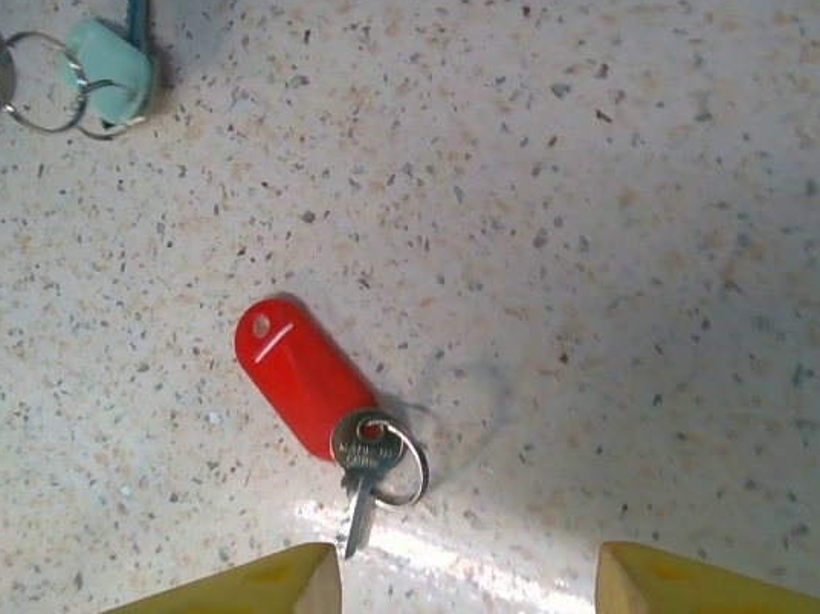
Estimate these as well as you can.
If the image's left-right axis were reversed, which side of the red tag seen at (x=304, y=379) would the pale green tag seen at (x=109, y=67) be on: right or left?
right
Counting sideways only, which of the red tag seen at (x=304, y=379) or the pale green tag seen at (x=109, y=67) sits farther from the right side of the frame?
the pale green tag
Cutting away the image from the top down, is the red tag seen at (x=304, y=379) gone before the pale green tag seen at (x=109, y=67)?
no
